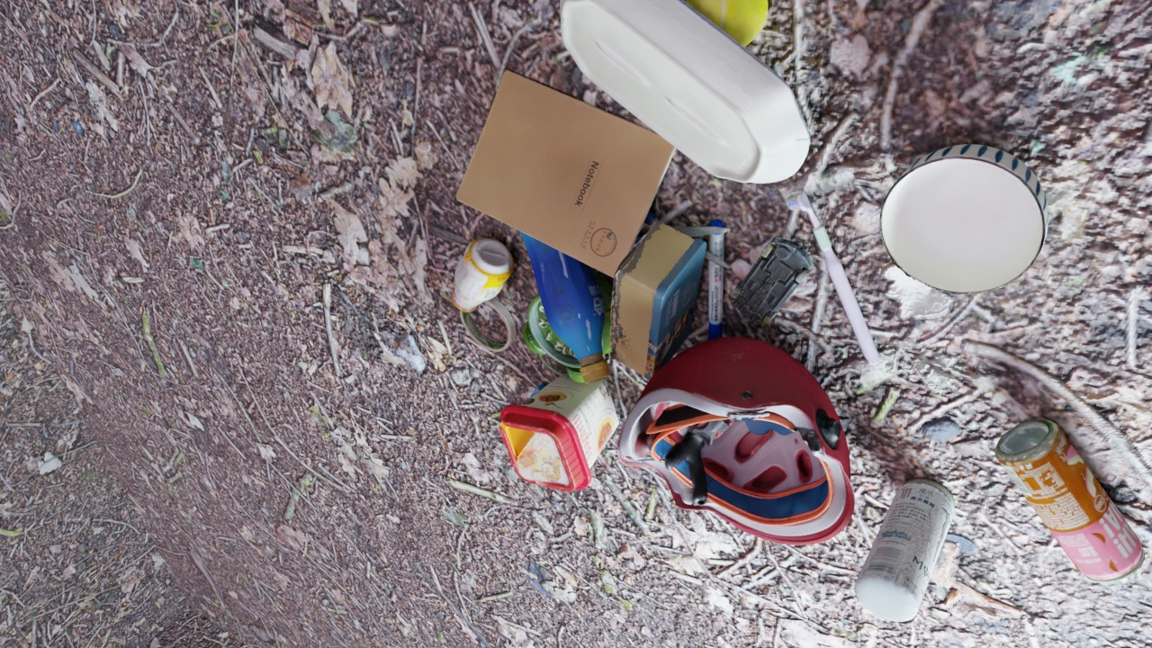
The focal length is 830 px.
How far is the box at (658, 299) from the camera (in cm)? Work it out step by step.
Opposite edges: (670, 226), (638, 373)
Actual size ≈ 15.3 cm
Size in the image = √((670 − 638)² + (373 − 226)²) = 150 px
Distance from the camera = focal length × actual size / size in the image = 830 × 15.3 / 150 = 84.7 cm
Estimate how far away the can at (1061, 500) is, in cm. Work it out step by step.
Opposite edges: (1016, 425), (1123, 576)
Actual size ≈ 16.4 cm
Size in the image = √((1123 − 1016)² + (576 − 425)²) = 185 px
Distance from the camera = focal length × actual size / size in the image = 830 × 16.4 / 185 = 73.6 cm
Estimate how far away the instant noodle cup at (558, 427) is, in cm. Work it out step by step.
Opposite edges: (499, 424), (618, 424)
Actual size ≈ 15.1 cm
Size in the image = 618 − 499 = 119 px
Distance from the camera = focal length × actual size / size in the image = 830 × 15.1 / 119 = 105.3 cm
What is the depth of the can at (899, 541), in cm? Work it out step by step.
Opposite edges: (931, 480), (880, 619)
Actual size ≈ 14.5 cm
Size in the image = √((931 − 880)² + (619 − 480)²) = 148 px
Distance from the camera = focal length × actual size / size in the image = 830 × 14.5 / 148 = 81.3 cm
